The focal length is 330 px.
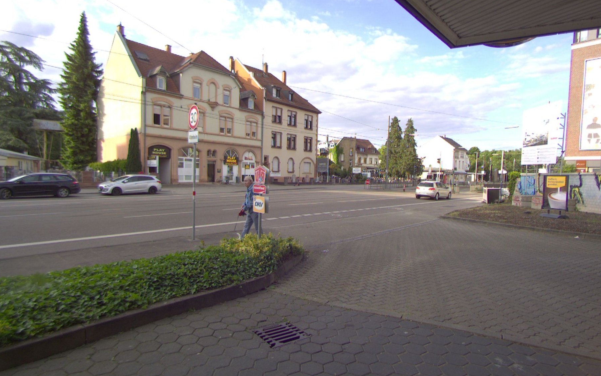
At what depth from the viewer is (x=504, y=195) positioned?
76.0ft

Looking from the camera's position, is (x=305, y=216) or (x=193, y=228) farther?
(x=305, y=216)

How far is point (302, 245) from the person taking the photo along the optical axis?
26.6 ft

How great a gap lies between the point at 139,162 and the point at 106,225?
2448 centimetres

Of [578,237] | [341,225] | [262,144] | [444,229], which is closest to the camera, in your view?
[578,237]

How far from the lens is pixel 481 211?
13403 millimetres

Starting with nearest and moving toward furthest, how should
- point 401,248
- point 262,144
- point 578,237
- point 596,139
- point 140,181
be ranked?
1. point 401,248
2. point 578,237
3. point 140,181
4. point 596,139
5. point 262,144

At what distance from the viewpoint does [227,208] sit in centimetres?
1543

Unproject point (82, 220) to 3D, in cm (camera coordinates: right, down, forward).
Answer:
(-718, 103, 1085)

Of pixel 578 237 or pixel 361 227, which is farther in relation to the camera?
pixel 361 227

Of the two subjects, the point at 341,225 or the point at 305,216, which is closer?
the point at 341,225

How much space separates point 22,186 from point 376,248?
2217 centimetres

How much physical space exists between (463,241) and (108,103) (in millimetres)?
40394

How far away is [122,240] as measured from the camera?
8.56m

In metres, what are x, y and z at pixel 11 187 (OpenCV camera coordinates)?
(-17.01, -0.04, 19.45)

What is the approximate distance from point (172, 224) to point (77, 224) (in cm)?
277

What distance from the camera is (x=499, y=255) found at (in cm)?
668

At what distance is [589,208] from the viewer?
15214mm

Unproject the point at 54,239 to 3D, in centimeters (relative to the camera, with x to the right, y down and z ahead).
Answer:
(-615, 123, 826)

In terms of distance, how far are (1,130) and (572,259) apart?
75.7 m

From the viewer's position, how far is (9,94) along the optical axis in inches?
2486

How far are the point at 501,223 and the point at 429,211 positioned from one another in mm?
5546

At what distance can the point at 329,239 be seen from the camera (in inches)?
350
